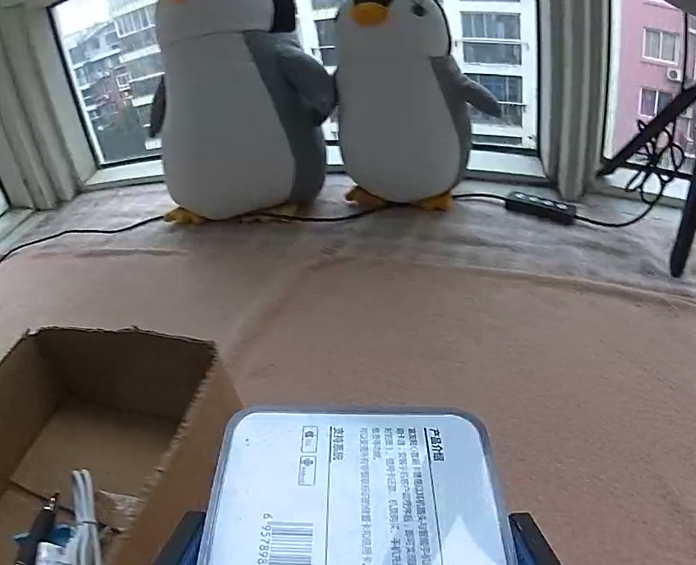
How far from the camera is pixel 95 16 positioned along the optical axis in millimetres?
581

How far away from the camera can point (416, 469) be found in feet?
0.334

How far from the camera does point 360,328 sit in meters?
0.344

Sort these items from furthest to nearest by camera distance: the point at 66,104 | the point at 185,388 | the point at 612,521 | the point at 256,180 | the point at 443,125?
the point at 66,104, the point at 256,180, the point at 443,125, the point at 185,388, the point at 612,521

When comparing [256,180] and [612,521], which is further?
[256,180]

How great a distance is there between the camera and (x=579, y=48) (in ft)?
1.300

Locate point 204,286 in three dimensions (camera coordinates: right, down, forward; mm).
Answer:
(-121, 1, 418)

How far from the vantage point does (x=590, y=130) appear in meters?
0.445

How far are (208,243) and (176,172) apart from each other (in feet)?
0.298

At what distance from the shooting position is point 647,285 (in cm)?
35.0

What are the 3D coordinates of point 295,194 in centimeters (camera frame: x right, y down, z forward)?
(-5.2, -8.9, 49.9)

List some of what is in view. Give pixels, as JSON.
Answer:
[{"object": "clear plastic case", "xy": [357, 532]}]

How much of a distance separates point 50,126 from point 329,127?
1.515 ft

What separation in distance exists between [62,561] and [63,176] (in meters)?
0.652

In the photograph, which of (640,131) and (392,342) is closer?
(392,342)

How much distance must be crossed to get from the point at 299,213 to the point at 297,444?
415mm

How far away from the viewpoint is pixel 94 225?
59.4 centimetres

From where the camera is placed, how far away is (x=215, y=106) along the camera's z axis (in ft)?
1.483
